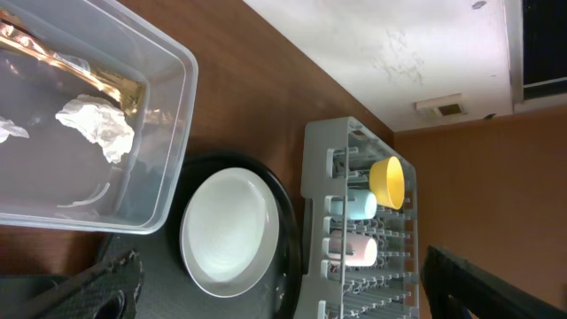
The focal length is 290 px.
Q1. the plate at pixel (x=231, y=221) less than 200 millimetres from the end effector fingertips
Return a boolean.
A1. False

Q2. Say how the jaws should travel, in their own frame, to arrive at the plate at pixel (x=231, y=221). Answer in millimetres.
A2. Left: 82 millimetres, then down: 210 millimetres, then forward: 290 millimetres

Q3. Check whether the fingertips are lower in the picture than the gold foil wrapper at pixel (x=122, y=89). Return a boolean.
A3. True

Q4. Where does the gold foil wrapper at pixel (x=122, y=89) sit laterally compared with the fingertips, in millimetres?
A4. Left: 175 millimetres

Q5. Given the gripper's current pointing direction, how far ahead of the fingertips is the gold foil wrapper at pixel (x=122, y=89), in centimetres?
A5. 24.1 centimetres

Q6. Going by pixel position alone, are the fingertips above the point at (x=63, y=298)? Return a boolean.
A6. True

